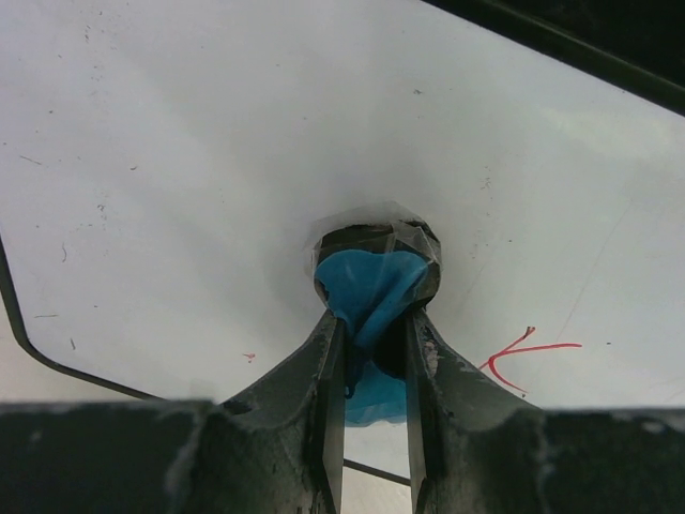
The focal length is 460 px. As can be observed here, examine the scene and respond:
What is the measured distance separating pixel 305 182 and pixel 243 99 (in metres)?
0.03

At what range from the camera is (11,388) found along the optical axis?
237 mm

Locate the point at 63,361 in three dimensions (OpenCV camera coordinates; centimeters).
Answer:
(-12.0, 4.5, 21.0)

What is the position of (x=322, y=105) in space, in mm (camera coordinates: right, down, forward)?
(-5, -38, 115)

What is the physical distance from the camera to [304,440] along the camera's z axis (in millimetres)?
66

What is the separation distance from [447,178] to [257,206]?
56 millimetres

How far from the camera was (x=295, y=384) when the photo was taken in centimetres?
8.6

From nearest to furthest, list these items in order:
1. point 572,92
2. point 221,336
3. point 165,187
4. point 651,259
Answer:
point 572,92, point 651,259, point 165,187, point 221,336

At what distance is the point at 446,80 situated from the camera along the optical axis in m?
0.10

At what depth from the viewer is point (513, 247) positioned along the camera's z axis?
0.13 metres

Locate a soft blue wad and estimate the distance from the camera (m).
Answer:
(367,287), 0.119 m

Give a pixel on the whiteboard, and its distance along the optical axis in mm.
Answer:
(191, 150), 132 mm

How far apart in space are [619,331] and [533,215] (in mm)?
52

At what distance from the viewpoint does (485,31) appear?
0.324ft

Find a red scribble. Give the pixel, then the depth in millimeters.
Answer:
(547, 347), 146 millimeters

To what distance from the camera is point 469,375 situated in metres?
0.09

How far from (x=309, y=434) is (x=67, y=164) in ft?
0.39

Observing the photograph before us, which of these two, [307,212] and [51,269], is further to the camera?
[51,269]

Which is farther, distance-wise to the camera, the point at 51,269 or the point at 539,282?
the point at 51,269

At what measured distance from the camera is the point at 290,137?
123 mm
